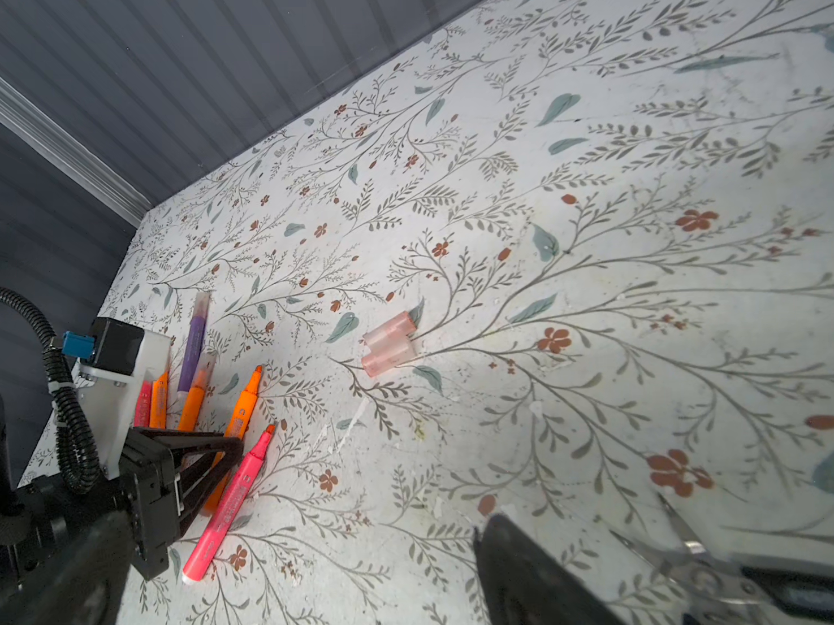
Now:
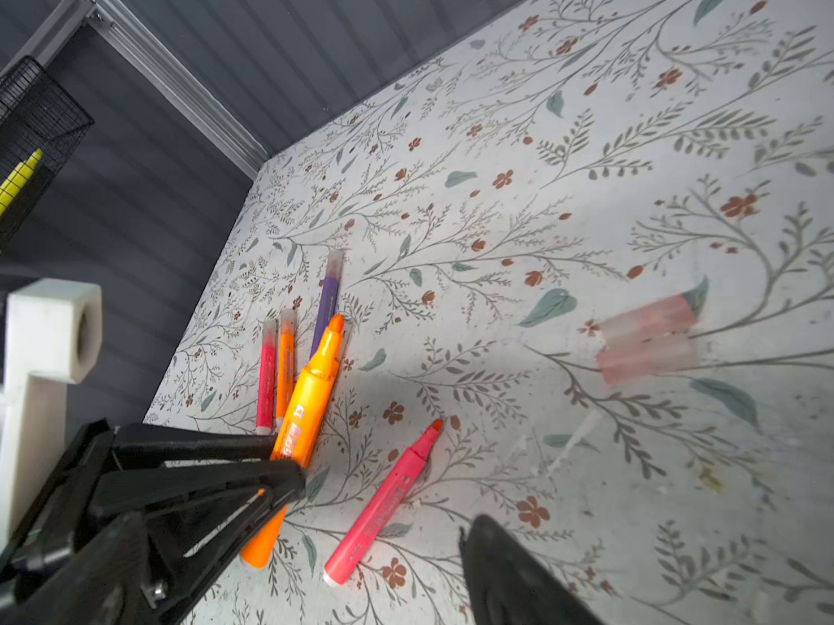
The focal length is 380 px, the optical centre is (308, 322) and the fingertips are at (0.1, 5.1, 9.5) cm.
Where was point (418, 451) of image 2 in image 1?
[256, 453]
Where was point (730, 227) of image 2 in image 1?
[435, 263]
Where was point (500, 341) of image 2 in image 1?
[314, 356]
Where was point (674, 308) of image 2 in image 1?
[402, 320]
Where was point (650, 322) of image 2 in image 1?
[391, 331]
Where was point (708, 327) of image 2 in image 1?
[422, 331]
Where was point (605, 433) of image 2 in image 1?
[370, 413]
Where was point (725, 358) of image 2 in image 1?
[429, 350]
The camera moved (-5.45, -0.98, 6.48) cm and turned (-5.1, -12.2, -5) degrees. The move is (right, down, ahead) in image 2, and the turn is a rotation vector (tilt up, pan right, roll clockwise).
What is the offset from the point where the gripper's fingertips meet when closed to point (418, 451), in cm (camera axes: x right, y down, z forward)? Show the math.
In image 1: (256, 453)
Lens distortion: small
Corrected for the turn = (256, 453) rotated by (5.1, 12.2, 5) degrees = (328, 414)
Parallax in x = 328 - 418 = -90 px
Pixels from centre = 328 - 308 = 20 px
Depth = (focal length × move right - pixels from centre × move ahead) / parallax = (380 × (-5.45) - 20 × 6.48) / (-90) = (-2071 - 129.6) / (-90) = -2200.6 / (-90) = 24.5 cm
Right of the camera ≈ 7.1 cm
Down from the camera ≈ 7.7 cm
Offset = (right, down, depth) - fingertips = (7.1, 7.7, 24.5) - (0.1, 5.1, 9.5) = (7.0, 2.6, 15.0) cm
If I closed now, would that point be between the fingertips? no
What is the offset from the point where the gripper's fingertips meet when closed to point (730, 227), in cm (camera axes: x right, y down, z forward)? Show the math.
In image 1: (435, 263)
Lens distortion: small
Corrected for the turn = (435, 263) rotated by (5.1, 12.2, 5) degrees = (544, 236)
Parallax in x = 544 - 730 = -186 px
Pixels from centre = 544 - 308 = 236 px
Depth = (focal length × move right - pixels from centre × move ahead) / parallax = (380 × (-5.45) - 236 × 6.48) / (-186) = (-2071 - 1529.28) / (-186) = -3600.28 / (-186) = 19.4 cm
Right of the camera ≈ 21.7 cm
Down from the camera ≈ -4.5 cm
Offset = (right, down, depth) - fingertips = (21.7, -4.5, 19.4) - (0.1, 5.1, 9.5) = (21.6, -9.6, 9.9) cm
If I closed now, would that point be between the fingertips? no
